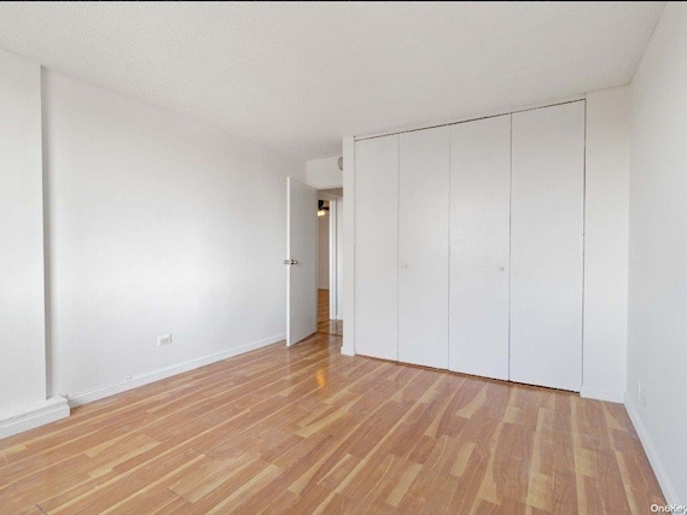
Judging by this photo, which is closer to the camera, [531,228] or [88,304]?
[88,304]

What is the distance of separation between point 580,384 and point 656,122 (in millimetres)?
1935

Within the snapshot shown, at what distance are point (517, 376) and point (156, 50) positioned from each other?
3520 millimetres

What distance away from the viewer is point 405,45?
1.91 meters

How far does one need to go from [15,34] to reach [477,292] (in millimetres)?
3157

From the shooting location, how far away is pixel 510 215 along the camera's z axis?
2908mm

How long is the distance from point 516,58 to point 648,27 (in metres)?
1.45

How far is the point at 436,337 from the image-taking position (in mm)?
3237

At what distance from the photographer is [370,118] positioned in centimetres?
310

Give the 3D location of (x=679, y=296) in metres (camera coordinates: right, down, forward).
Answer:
(1.34, 0.15, 1.39)

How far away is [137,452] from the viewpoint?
180cm

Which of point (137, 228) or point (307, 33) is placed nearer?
point (307, 33)

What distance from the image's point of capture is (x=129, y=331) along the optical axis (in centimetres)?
264

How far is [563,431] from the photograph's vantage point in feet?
6.96

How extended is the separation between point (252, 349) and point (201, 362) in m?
0.67

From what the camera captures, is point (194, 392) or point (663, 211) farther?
point (194, 392)

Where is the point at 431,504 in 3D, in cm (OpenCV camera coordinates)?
(38, 108, 147)

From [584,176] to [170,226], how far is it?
341 cm

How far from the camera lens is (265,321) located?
156 inches

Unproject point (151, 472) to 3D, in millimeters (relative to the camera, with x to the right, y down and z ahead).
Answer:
(-959, 1071, 1646)

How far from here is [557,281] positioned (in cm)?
274

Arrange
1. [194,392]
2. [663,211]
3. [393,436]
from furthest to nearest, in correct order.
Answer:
[194,392] → [393,436] → [663,211]

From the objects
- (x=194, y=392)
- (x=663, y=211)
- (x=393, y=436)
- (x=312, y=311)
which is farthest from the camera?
(x=312, y=311)
